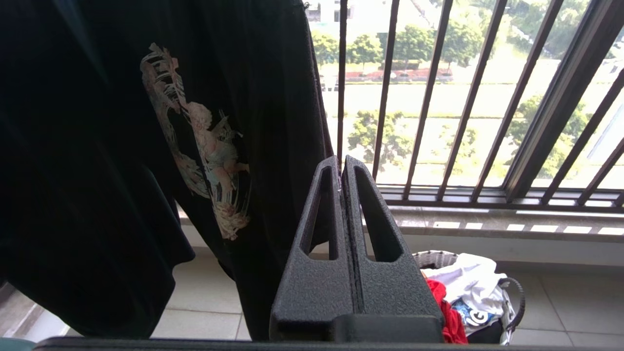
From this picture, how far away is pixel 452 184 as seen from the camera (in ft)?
3.884

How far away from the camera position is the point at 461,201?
115.4 cm

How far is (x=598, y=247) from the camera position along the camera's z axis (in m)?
1.137

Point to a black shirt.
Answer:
(122, 146)

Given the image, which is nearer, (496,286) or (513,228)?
(496,286)

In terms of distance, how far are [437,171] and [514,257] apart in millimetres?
486

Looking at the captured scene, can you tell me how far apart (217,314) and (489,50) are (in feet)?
4.123

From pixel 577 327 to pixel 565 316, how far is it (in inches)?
1.77

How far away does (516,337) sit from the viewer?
110.3 cm

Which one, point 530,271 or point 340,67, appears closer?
point 340,67

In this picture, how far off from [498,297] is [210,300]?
1.006m

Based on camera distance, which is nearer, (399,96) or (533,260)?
(399,96)

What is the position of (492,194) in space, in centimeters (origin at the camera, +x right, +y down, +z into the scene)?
(68.1, 6.0, 117.8)

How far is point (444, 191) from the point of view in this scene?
1.140m

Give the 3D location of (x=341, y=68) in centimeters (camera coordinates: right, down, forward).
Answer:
(8.6, -30.6, 88.3)

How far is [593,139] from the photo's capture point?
3.296 ft

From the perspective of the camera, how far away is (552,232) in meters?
1.105

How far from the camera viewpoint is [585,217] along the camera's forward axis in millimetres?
1143
